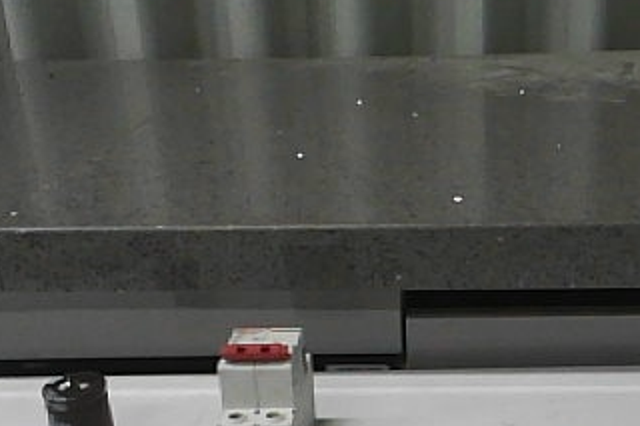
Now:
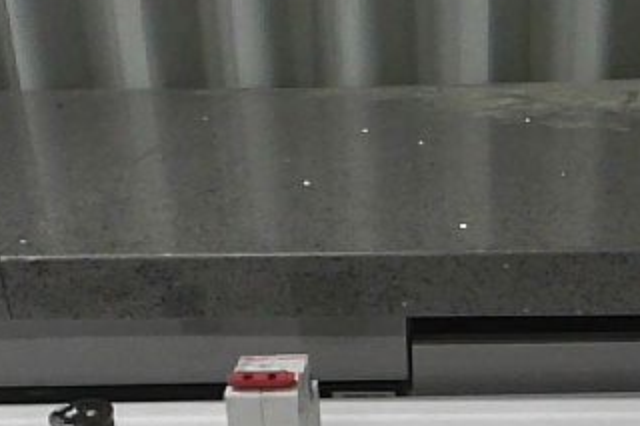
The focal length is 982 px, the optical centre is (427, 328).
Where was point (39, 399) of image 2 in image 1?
[32, 372]
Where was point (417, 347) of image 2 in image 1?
[411, 320]
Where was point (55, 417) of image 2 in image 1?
[47, 389]
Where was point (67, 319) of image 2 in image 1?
[59, 291]
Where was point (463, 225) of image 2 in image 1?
[457, 197]
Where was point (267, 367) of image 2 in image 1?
[260, 339]
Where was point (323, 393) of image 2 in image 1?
[316, 366]
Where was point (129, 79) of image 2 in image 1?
[122, 50]
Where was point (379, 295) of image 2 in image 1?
[372, 267]
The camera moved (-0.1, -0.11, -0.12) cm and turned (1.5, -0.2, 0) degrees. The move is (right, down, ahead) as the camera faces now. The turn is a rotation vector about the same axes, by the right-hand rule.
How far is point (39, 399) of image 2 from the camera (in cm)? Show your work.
Same point in image 1: (32, 372)
Lens distortion: small
With the camera's turn undone = (32, 372) rotated by (-1.5, 0.2, 0) degrees = (35, 398)
Disparity in x = 35 - 39 = -4 px, too small to triangulate
Estimated depth: about 60.9 cm
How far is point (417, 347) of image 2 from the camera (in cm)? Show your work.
Same point in image 1: (411, 320)
Lens distortion: small
With the camera's turn undone = (411, 320) rotated by (-1.5, 0.2, 0) degrees = (414, 346)
Disparity in x = 414 - 417 = -3 px, too small to triangulate
Estimated depth: about 59.4 cm
